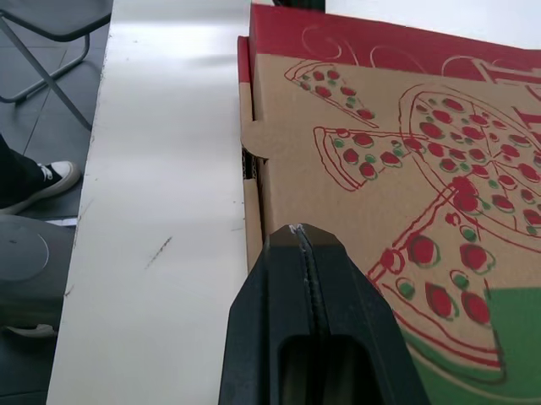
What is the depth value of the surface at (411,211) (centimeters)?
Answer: Estimated at 12.0 centimeters.
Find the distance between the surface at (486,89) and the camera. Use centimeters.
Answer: The camera is 17.9 centimeters from the surface at (486,89).
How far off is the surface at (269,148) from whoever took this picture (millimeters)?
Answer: That's 128 millimeters.
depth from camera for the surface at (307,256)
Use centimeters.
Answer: Its depth is about 7.3 centimeters.
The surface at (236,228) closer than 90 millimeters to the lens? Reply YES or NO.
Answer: NO
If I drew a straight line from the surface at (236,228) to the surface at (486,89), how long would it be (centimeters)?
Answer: Straight line: 15.9 centimeters.
